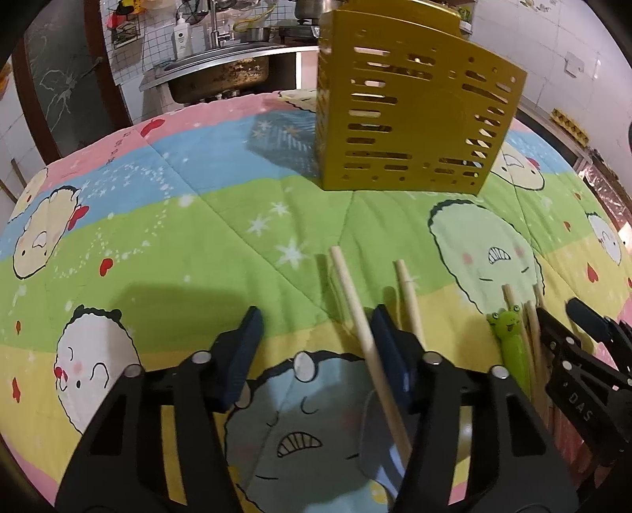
### So how far away from us is the sink at (221, 75) in this picture, in centimeters? Reply in plain English.
The sink at (221, 75) appears at a camera distance of 71.1 centimeters.

### Estimate the camera's range to the green frog-topped utensil at (509, 339). Answer in centimeters. Reply in plain English.
As far as I can tell, the green frog-topped utensil at (509, 339) is 10.4 centimeters from the camera.

### So how far away from us is the gold slotted utensil holder at (414, 118) in this picture, in centimeters? Reply in plain English.
Along the camera's viewing axis, the gold slotted utensil holder at (414, 118) is 13.4 centimeters out.

### Ranking the grey-blue spoon at (375, 434) and point (158, 319) by distance from the camera, which comes out farther? Reply in plain English.
Of the grey-blue spoon at (375, 434) and point (158, 319), the one with the larger depth is point (158, 319).

